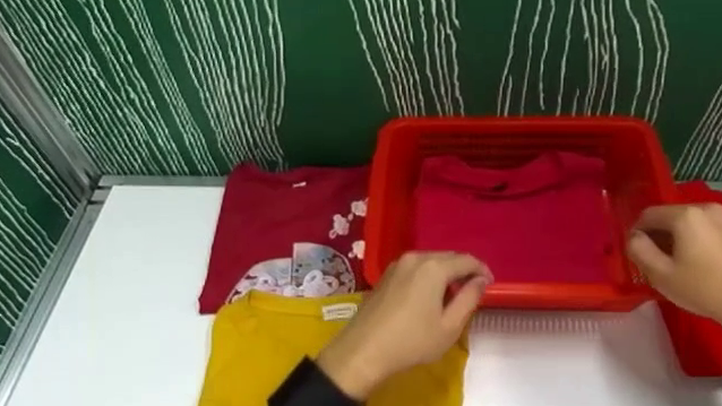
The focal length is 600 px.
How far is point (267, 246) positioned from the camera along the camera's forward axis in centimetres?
79.5

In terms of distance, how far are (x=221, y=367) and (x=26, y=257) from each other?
378mm

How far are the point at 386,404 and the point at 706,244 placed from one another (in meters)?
0.348

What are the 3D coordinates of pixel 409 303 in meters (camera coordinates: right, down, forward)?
(0.042, 0.086, 0.502)

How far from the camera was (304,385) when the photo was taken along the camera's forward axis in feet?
1.592

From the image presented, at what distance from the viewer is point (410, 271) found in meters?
0.516

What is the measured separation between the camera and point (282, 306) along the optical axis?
720 millimetres

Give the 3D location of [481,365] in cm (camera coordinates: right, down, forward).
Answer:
(13.7, 18.5, 66.4)

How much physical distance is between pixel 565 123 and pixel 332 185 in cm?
32.4

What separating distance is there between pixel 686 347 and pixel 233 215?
590 millimetres

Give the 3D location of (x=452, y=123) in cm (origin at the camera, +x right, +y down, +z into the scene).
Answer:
(11.9, -10.3, 77.4)

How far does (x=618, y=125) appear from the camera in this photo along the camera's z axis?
29.03 inches

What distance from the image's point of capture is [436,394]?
2.058 ft

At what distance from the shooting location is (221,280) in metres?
0.770

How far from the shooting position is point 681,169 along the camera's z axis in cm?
80.6

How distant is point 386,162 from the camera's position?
74.0 centimetres

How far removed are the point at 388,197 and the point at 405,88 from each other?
14.2 centimetres
